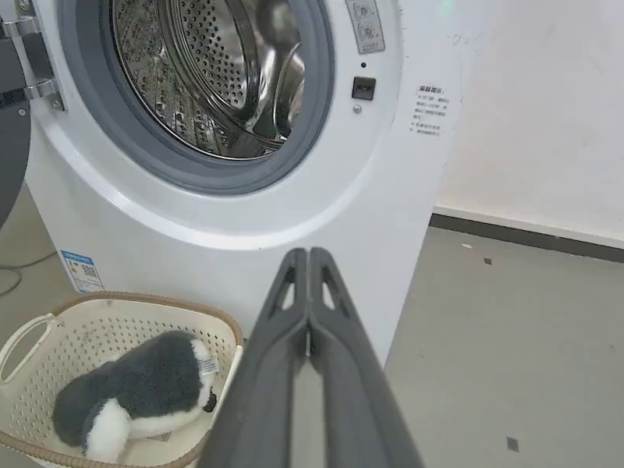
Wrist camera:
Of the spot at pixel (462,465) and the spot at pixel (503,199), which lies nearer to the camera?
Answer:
Pretty sure it's the spot at pixel (462,465).
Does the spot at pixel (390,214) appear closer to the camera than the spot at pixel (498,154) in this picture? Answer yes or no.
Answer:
Yes.
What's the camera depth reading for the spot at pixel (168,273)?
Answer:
It's roughly 62.2 centimetres from the lens.
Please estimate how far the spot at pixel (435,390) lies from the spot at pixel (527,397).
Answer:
Around 15.6 centimetres, point to point.
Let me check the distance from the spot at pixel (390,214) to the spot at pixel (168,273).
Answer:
Close to 37.9 centimetres.
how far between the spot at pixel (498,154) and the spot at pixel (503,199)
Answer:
Roughly 11.8 centimetres.
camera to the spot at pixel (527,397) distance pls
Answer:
It's 65.0 centimetres away.
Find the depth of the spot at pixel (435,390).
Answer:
I'd say 65.4 centimetres.
